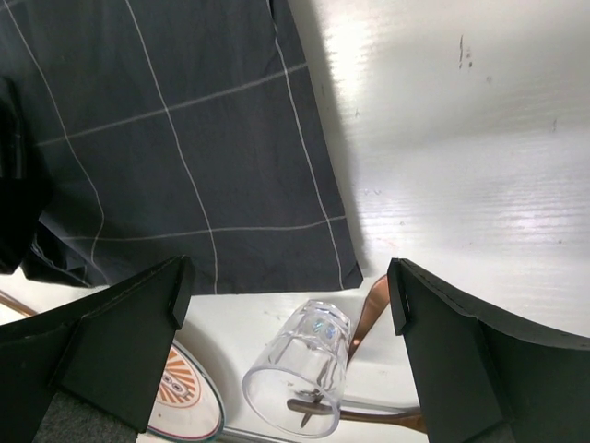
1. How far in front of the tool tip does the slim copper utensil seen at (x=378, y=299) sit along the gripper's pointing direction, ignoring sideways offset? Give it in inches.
About 1.4 inches along the axis.
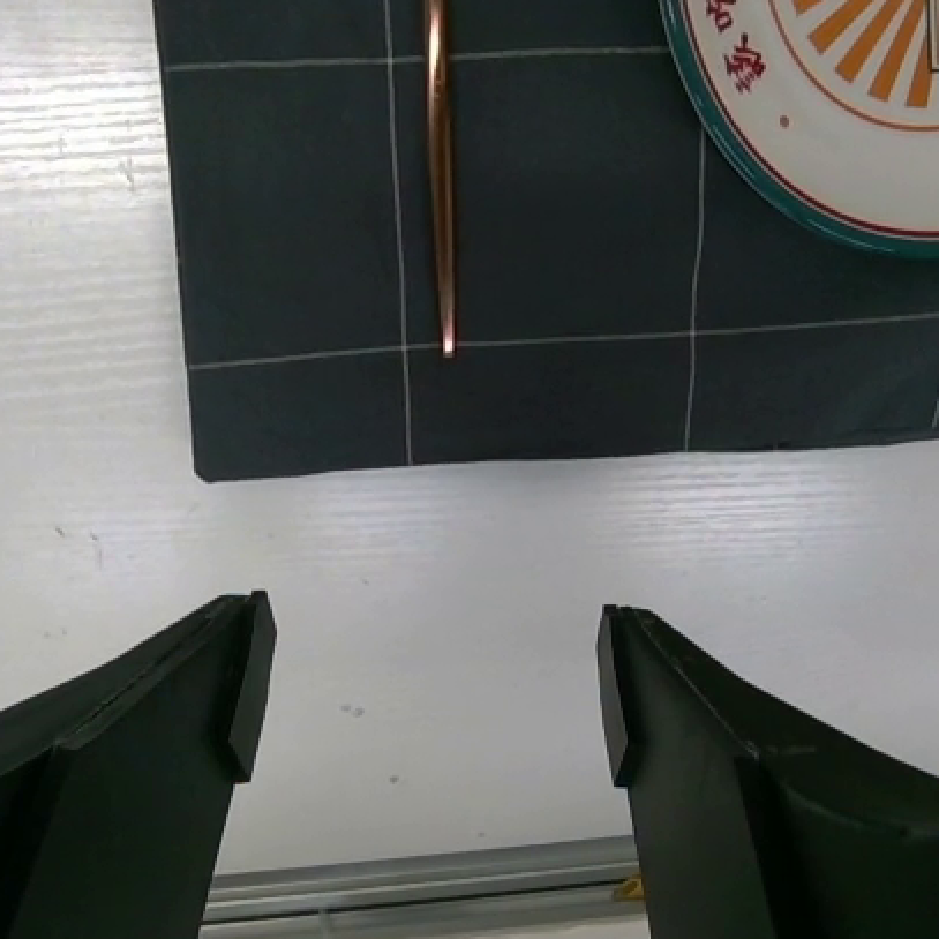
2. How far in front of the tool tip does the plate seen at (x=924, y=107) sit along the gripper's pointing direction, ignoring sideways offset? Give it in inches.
About 8.0 inches along the axis.
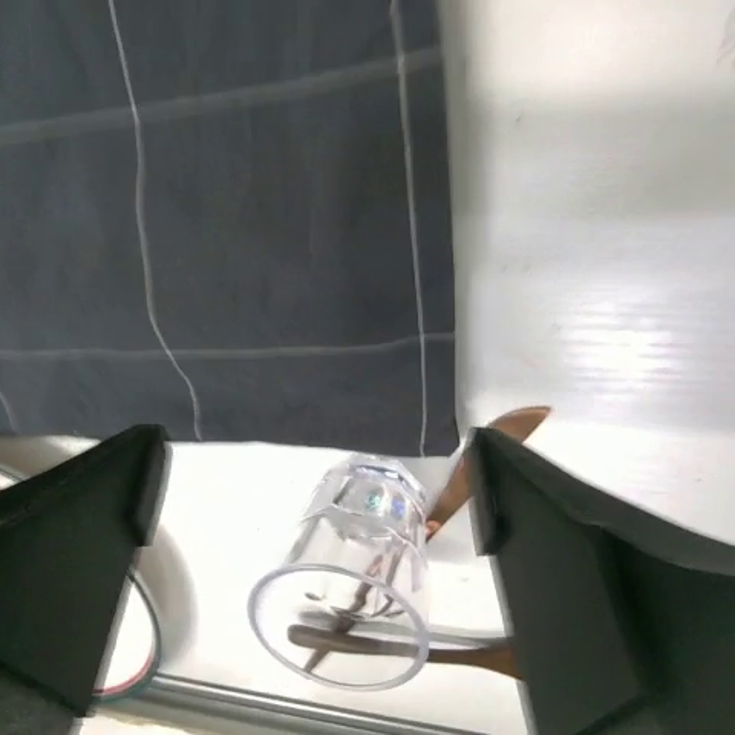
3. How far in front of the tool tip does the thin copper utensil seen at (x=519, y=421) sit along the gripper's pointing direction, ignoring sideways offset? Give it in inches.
About 2.0 inches along the axis.
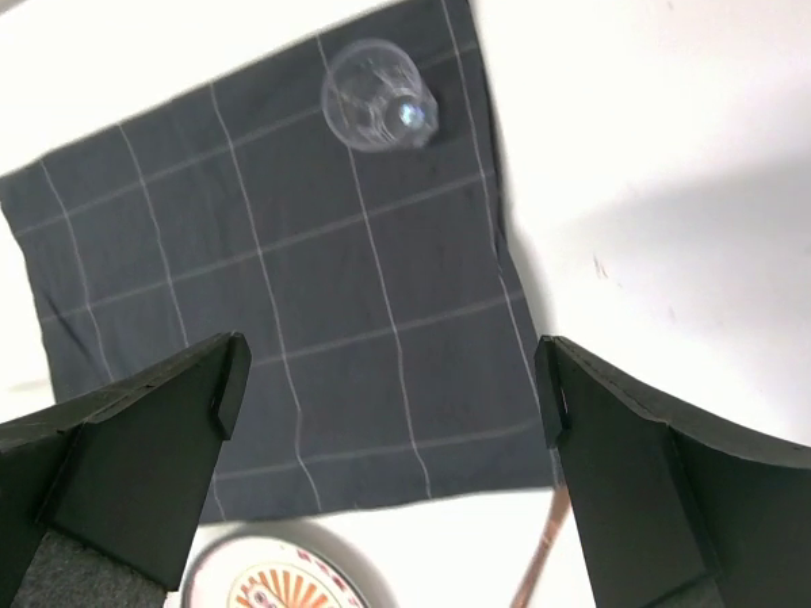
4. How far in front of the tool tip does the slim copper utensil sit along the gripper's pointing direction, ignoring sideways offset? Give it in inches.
About 1.5 inches along the axis.
